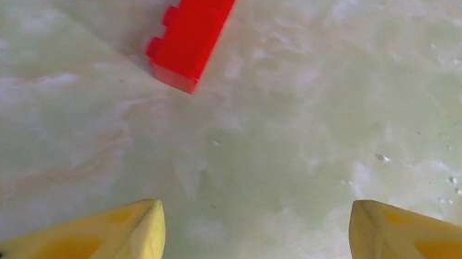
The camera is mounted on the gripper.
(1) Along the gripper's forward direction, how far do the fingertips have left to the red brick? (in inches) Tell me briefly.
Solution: The red brick: 3.1in.
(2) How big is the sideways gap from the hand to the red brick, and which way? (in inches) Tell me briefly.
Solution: About 1.0in to the left.
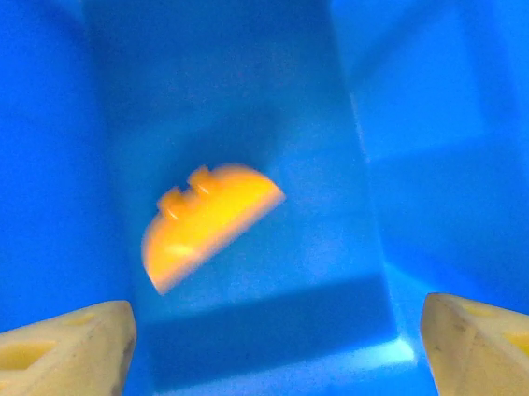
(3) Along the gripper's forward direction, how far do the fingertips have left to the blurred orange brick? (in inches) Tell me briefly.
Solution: The blurred orange brick: 2.3in.
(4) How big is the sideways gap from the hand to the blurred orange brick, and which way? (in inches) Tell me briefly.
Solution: About 1.1in to the left.
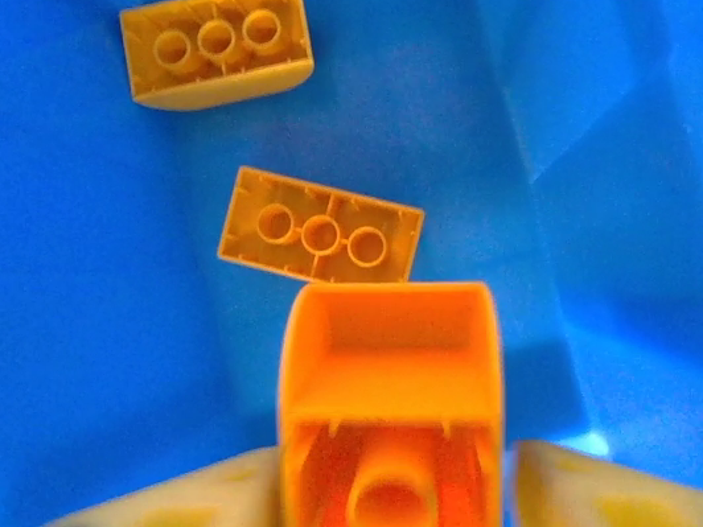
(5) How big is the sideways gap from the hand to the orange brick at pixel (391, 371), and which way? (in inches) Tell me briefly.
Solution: About 0.1in to the left.
